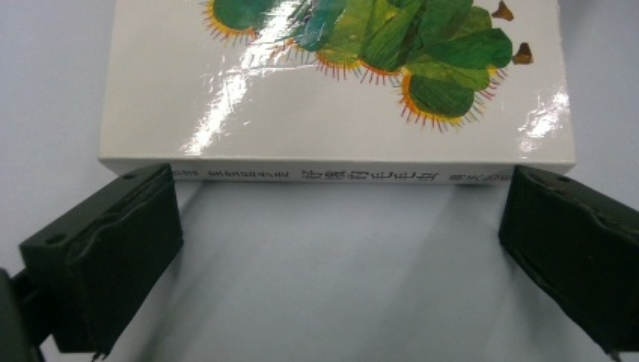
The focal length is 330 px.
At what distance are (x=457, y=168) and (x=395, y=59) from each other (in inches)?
1.39

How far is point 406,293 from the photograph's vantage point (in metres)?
0.086

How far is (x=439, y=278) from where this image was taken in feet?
0.288

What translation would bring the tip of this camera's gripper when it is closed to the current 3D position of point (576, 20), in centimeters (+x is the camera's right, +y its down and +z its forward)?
(9.0, -6.5, 1.5)

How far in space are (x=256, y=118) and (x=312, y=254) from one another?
0.039m

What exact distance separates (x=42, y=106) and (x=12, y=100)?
11 millimetres

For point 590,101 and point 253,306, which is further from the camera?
point 590,101

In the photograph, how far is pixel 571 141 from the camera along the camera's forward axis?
0.081m

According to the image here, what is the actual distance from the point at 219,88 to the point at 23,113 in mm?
76

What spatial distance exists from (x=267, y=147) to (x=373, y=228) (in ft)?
0.122

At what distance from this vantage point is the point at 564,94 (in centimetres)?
8.9

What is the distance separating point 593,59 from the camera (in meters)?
0.119

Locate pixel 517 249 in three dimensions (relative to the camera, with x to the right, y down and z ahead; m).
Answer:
(0.050, 0.017, 0.082)

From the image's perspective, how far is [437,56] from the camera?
9.4 cm

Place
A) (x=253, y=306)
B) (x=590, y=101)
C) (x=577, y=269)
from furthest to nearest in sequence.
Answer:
(x=590, y=101) → (x=253, y=306) → (x=577, y=269)

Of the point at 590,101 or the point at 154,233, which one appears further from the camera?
the point at 590,101

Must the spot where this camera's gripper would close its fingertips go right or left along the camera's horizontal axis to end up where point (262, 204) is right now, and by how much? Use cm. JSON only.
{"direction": "left", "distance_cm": 2.6}

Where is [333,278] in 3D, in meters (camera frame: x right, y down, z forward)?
(0.004, 0.026, 0.088)

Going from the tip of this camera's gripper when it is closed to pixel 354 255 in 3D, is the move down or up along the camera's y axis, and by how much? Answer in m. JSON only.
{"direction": "down", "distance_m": 0.018}

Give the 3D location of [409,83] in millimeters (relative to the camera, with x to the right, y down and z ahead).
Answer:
(25, -27, 92)

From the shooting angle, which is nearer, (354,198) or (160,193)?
(160,193)

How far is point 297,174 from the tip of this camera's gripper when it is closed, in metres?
0.025

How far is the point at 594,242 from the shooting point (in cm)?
6.1

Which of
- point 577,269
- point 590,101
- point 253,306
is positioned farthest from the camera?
point 590,101

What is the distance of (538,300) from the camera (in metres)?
0.086

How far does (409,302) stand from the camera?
0.085 m
